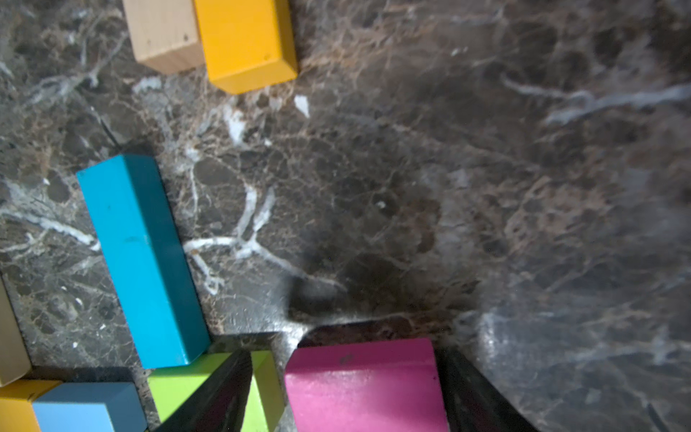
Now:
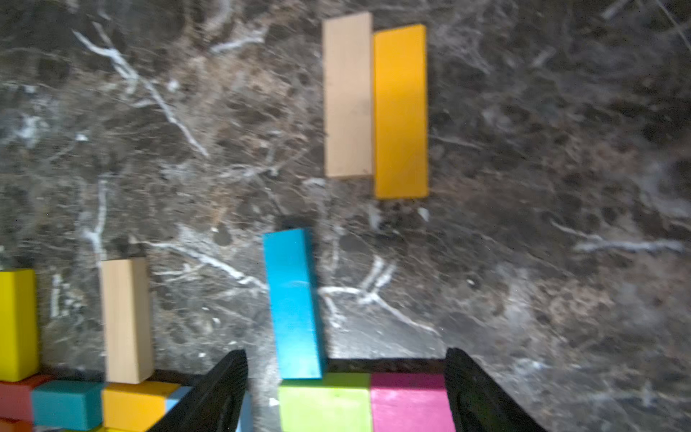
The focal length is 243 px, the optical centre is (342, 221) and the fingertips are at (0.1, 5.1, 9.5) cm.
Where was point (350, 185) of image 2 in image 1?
[194, 80]
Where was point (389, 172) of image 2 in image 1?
[218, 31]
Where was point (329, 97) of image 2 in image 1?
out of view
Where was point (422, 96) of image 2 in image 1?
out of view
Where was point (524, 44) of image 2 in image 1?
out of view
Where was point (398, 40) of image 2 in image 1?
out of view
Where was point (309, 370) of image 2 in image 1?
[174, 354]
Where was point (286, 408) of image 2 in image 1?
[158, 403]
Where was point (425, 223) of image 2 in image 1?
[307, 120]
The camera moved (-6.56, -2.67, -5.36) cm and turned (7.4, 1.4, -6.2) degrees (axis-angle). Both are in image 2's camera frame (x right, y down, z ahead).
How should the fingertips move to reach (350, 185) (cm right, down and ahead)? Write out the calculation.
Match in image 1: (194, 80)
Lens distortion: small
Corrected for the turn = (194, 80) rotated by (-7.4, -1.4, 6.2) degrees = (210, 103)
Shift in x = 210 - 350 = -140 px
Pixels from centre = 210 - 342 = -132 px
Depth = (focal length * move right - pixels from centre * move ahead) / shift = (243 * (-6.56) - (-132) * (-5.36)) / (-140) = (-1594.08 - 707.52) / (-140) = -2301.6 / (-140) = 16.4 cm
Right of the camera = (x - centre x) * depth / focal length = (350 - 342) * 16.4 / 243 = 0.5 cm
Down from the camera = (y - centre y) * depth / focal length = (185 - 221) * 16.4 / 243 = -2.4 cm
From the fingertips = (right, down, depth) - fingertips = (0.5, -2.4, 16.4) - (0.1, 5.1, 9.5) = (0.4, -7.5, 6.9) cm
If I closed now, would that point be between the fingertips? no
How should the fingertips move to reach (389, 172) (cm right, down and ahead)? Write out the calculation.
Match in image 1: (218, 31)
Lens distortion: small
Corrected for the turn = (218, 31) rotated by (-7.4, -1.4, 6.2) degrees = (240, 64)
Shift in x = 240 - 389 = -149 px
Pixels from centre = 240 - 342 = -102 px
Depth = (focal length * move right - pixels from centre * move ahead) / shift = (243 * (-6.56) - (-102) * (-5.36)) / (-149) = (-1594.08 - 546.72) / (-149) = -2140.8 / (-149) = 14.4 cm
Right of the camera ≈ 2.8 cm
Down from the camera ≈ -2.7 cm
From the fingertips = (right, down, depth) - fingertips = (2.8, -2.7, 14.4) - (0.1, 5.1, 9.5) = (2.7, -7.8, 4.9) cm
If I closed now, would that point be between the fingertips? no
